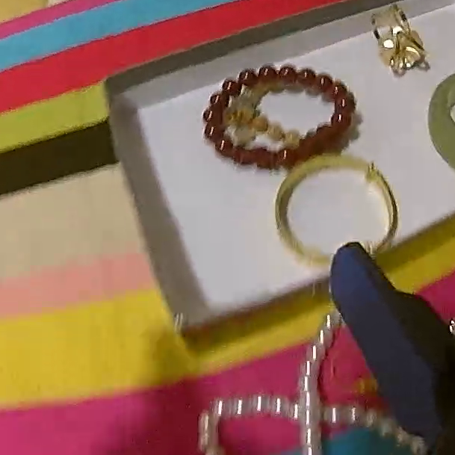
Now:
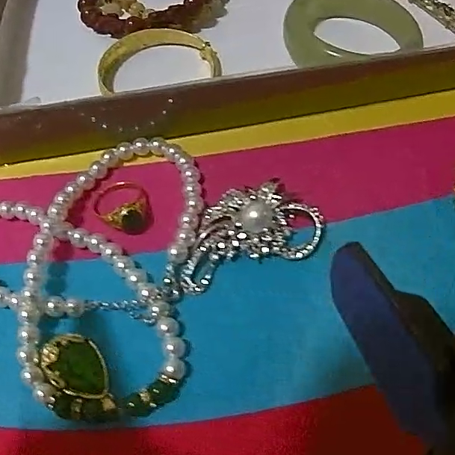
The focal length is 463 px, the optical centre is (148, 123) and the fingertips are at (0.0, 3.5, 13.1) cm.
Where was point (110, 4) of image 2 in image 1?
[241, 129]
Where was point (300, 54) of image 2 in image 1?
[454, 159]
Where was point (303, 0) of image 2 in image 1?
[440, 99]
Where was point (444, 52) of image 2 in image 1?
out of view
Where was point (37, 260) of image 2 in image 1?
[313, 452]
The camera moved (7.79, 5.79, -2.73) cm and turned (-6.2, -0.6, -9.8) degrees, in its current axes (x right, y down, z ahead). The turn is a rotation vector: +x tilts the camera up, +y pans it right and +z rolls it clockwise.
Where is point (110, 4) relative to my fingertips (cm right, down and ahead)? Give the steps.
Same point in image 1: (241, 129)
Lens distortion: small
Without the rotation = (241, 129) rotated by (6.2, 0.6, 9.8) degrees = (248, 95)
Parallax in x = 248 - 110 = 138 px
Pixels from centre = 248 - 148 = 100 px
Depth = (focal length * move right - pixels from centre * move ahead) / parallax = (463 * 7.79 - 100 * (-2.73)) / 138 = (3606.77 - (-273)) / 138 = 3879.77 / 138 = 28.1 cm
Right of the camera ≈ -2.4 cm
Down from the camera ≈ -7.4 cm
Offset = (right, down, depth) - fingertips = (-2.4, -7.4, 28.1) - (0.0, 3.5, 13.1) = (-2.4, -10.9, 15.0) cm
Between the fingers? no
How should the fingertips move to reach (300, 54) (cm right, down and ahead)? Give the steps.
Same point in image 1: (454, 159)
Lens distortion: too large to triangulate
Depth by eye ≈ 21.9 cm
Right of the camera ≈ 7.5 cm
Down from the camera ≈ -3.4 cm
Offset = (right, down, depth) - fingertips = (7.5, -3.4, 21.9) - (0.0, 3.5, 13.1) = (7.5, -6.9, 8.8) cm
Between the fingers? no
